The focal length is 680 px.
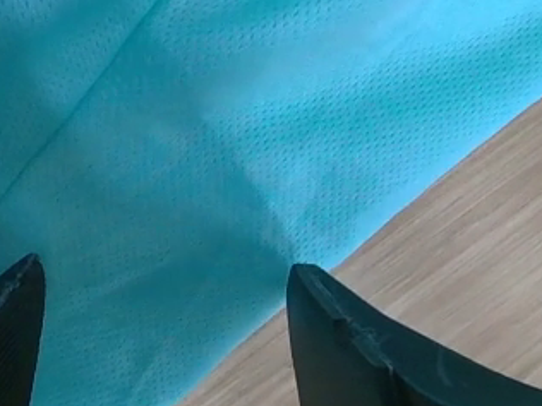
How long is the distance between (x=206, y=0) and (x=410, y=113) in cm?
5.3

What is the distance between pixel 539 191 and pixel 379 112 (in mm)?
68

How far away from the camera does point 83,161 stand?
0.14 meters

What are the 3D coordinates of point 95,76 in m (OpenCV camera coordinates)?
(-0.035, -0.025, 0.131)

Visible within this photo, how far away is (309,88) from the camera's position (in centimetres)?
14.3

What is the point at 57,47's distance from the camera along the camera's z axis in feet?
0.41

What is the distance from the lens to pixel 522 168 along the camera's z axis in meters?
0.19

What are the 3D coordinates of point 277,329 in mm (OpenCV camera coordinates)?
(1, 34, 182)

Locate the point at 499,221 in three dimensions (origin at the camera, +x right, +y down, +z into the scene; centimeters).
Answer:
(6.2, 0.5, 19.5)

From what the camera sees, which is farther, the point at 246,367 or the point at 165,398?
the point at 246,367

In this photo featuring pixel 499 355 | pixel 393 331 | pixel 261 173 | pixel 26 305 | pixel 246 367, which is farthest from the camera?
pixel 499 355

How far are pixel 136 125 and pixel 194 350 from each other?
0.06 meters

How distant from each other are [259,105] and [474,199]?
0.08 metres

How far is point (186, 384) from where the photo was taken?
6.36 inches

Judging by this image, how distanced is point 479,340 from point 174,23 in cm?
14.0

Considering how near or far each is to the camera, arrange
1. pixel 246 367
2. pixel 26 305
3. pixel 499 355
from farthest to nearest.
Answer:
pixel 499 355, pixel 246 367, pixel 26 305

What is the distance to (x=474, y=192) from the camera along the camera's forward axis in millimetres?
187

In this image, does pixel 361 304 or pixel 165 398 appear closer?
pixel 361 304

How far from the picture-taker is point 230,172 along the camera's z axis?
146 mm

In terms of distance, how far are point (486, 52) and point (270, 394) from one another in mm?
106

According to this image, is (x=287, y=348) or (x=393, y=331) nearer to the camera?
(x=393, y=331)

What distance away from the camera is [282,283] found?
16.1cm

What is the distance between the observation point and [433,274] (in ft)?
0.64
